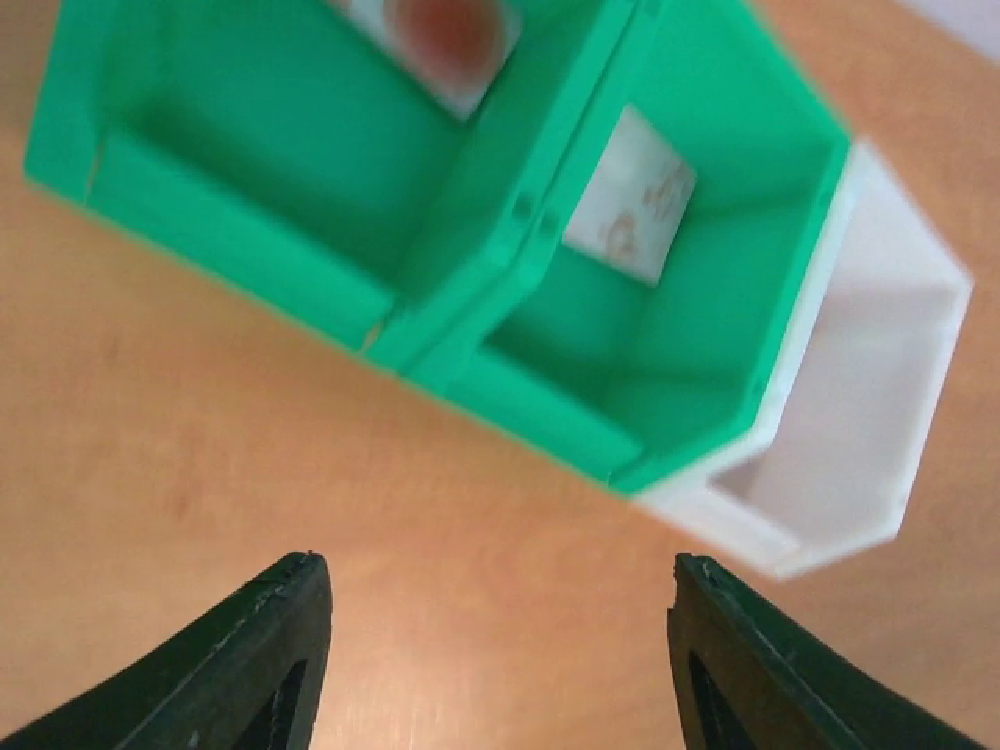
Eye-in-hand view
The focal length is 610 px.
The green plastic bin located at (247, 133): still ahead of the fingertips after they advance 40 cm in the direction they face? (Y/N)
N.
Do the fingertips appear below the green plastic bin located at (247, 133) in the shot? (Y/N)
Y.
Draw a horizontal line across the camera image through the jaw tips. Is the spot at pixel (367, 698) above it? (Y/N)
N.
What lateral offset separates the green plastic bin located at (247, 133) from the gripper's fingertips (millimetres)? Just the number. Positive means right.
-90
